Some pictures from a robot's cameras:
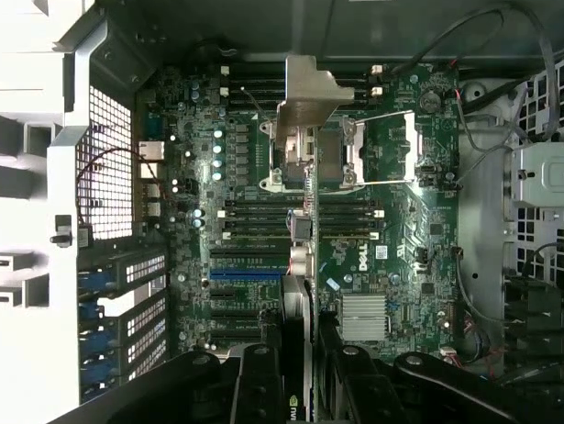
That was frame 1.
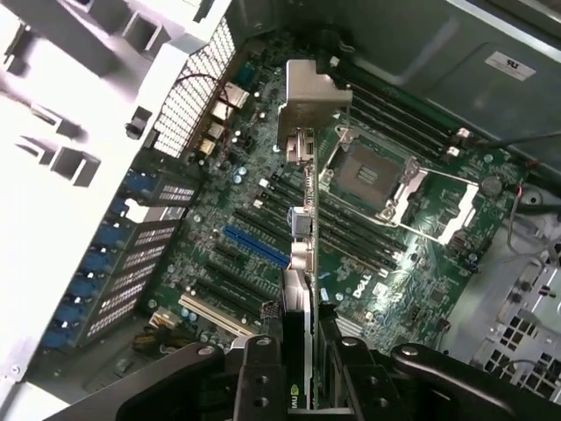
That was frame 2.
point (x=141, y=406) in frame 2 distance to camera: 8 centimetres
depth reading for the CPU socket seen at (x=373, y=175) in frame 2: 35 centimetres
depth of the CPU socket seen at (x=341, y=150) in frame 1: 35 centimetres
